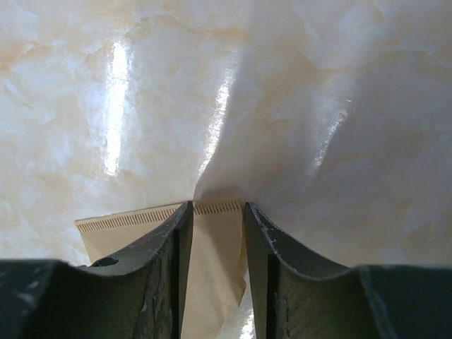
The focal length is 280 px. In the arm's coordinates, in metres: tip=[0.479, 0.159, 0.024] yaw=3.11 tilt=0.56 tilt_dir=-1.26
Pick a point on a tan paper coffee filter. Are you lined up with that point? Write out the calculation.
Tan paper coffee filter: pixel (215, 287)
Where the gripper would land: (221, 205)
Gap right in the image ≈ -0.004 m
Gap up in the image ≈ -0.062 m
Image right, in the arm's axes = (cos(yaw), sin(yaw)) = (cos(3.11), sin(3.11)) = (-1.000, 0.032)
Image up, in the arm's axes = (-sin(yaw), cos(yaw)) = (-0.032, -1.000)
Move = gap right × image right + gap up × image up = -0.004 × (-1.000, 0.032) + (-0.062) × (-0.032, -1.000) = (0.006, 0.062) m
Target = tip + move = (0.479, 0.159) + (0.006, 0.062) = (0.485, 0.221) m
Distance to move = √(0.006² + 0.062²) = 0.062 m
Lined up (within 0.02 m)? 0.062 ≥ 0.02, so no
